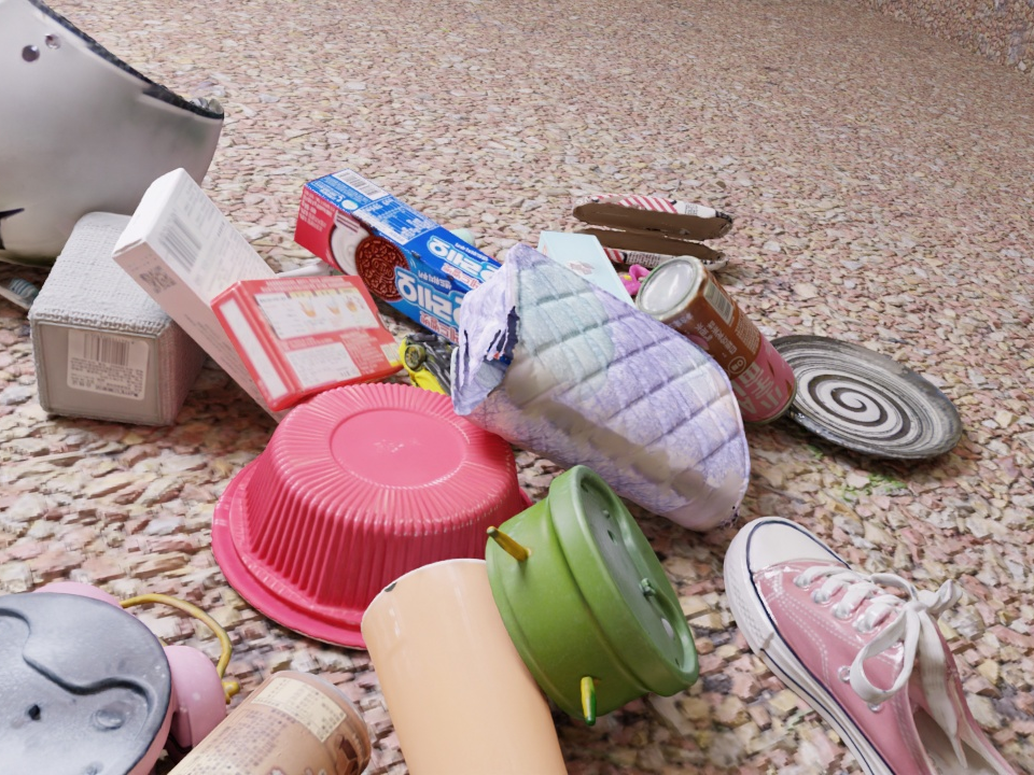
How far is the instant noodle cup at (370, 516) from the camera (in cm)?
56.4
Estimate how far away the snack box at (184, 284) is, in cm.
61.6
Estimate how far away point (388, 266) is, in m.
0.744
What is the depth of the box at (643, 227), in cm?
97.7
